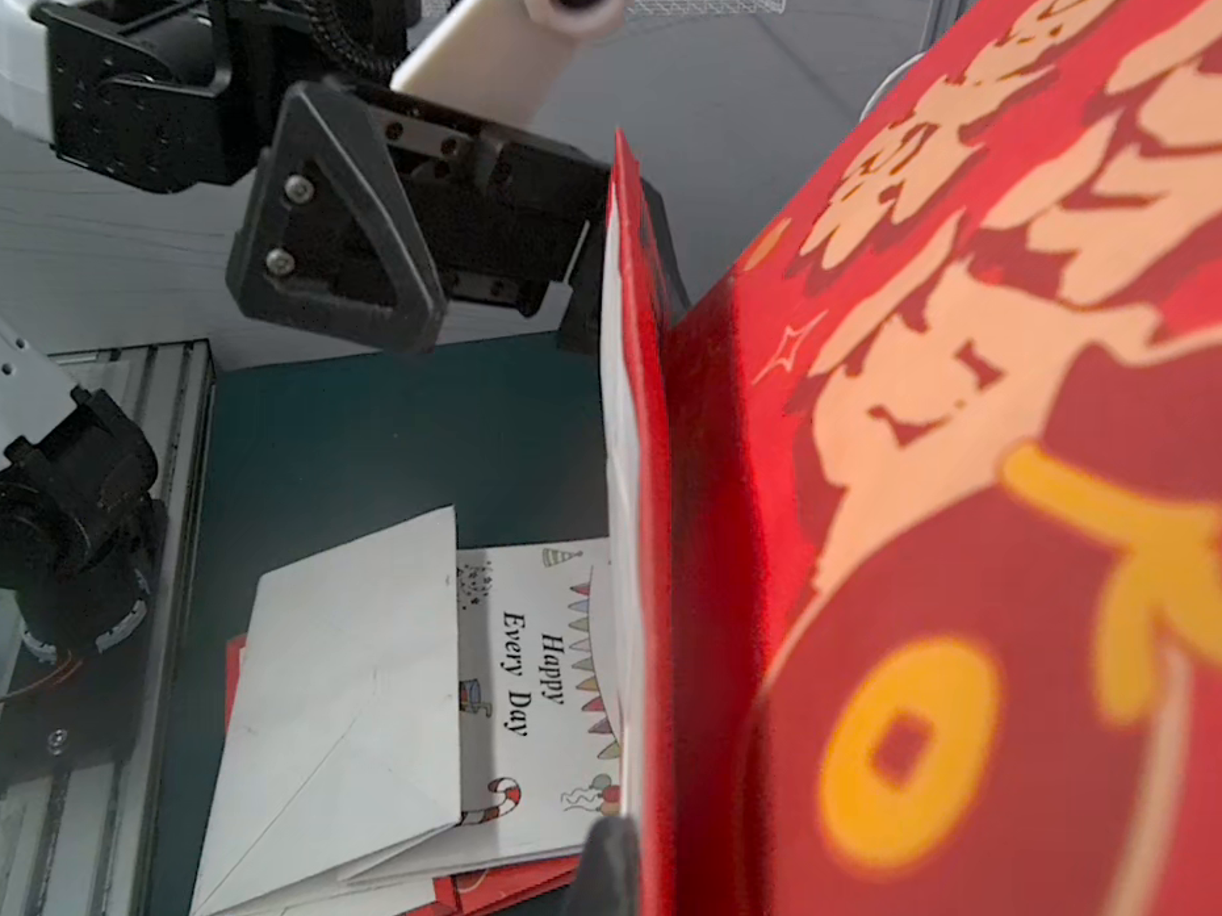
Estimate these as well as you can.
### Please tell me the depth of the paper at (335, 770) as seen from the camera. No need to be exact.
18 inches

